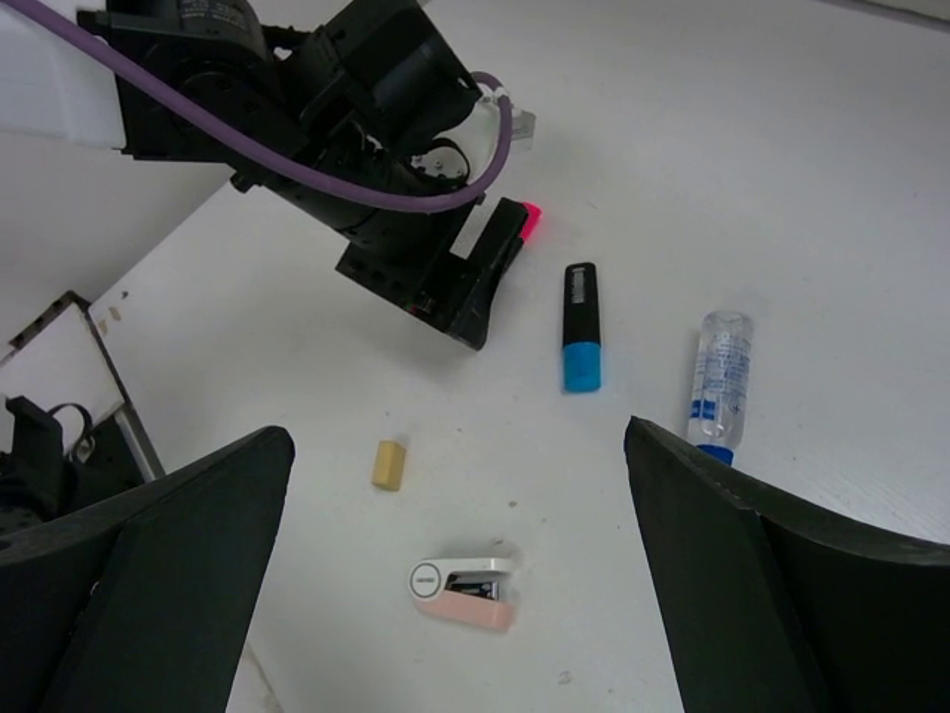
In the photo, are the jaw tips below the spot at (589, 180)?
Yes.
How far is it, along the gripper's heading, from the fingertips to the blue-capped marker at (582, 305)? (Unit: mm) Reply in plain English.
Roughly 227 mm ahead of the tips.
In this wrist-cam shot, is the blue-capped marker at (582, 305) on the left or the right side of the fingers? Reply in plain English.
Right, as far as I can tell.
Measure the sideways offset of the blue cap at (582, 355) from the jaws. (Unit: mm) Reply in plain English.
For the blue cap at (582, 355): 79 mm to the right.
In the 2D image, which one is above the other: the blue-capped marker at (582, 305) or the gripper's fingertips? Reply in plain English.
The blue-capped marker at (582, 305) appears above the gripper's fingertips in the 2D image.
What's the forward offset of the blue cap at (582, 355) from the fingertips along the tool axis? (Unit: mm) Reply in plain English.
It's 185 mm.
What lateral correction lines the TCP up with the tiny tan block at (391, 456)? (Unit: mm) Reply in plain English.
Roughly 56 mm to the left for the tiny tan block at (391, 456).
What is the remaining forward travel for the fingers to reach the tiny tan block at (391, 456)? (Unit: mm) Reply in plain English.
Approx. 137 mm.
